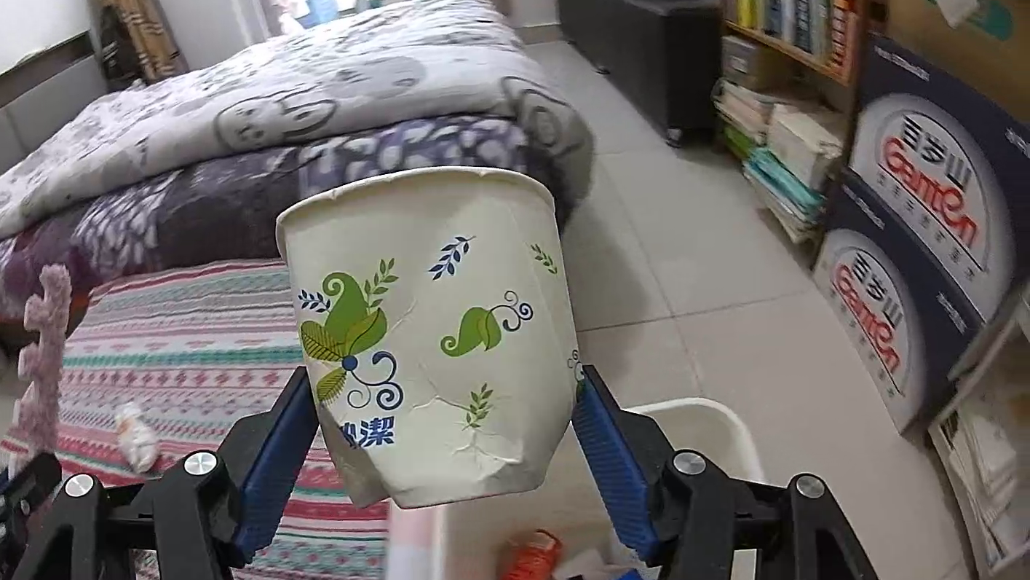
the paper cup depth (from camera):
10.2 centimetres.
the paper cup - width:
6.7 centimetres.
